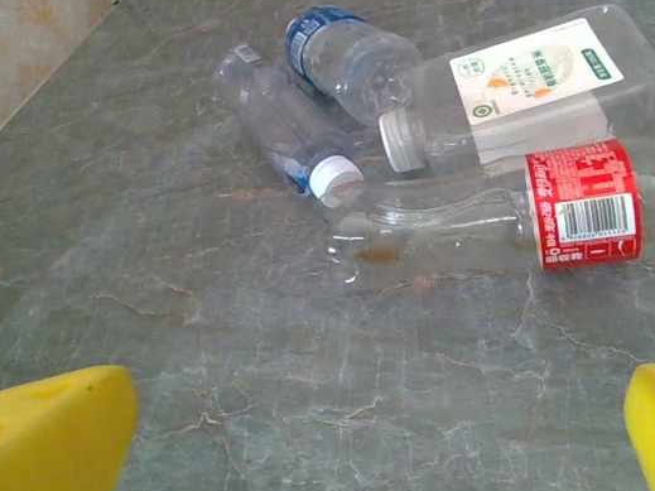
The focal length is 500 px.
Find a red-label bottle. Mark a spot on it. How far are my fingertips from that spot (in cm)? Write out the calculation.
Where the fingertips would meet: pixel (380, 388), depth ≈ 9.3 cm
Red-label bottle: pixel (538, 220), depth ≈ 23.3 cm
Ahead = object depth − fingertip depth = 23.3 − 9.3 = 14.0 cm
Right of the fingertips ≈ 7.5 cm
Down from the fingertips ≈ -2.7 cm
Total distance = √(ahead² + right² + down²) = √(14.0² + 7.5² + (-2.7)²) = 16.1 cm
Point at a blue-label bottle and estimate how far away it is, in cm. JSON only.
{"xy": [350, 49], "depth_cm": 32.4}
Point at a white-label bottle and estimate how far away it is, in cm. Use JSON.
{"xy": [538, 75], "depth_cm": 29.0}
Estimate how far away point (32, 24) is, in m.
0.652
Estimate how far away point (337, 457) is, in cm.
25.3
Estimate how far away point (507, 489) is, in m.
0.223
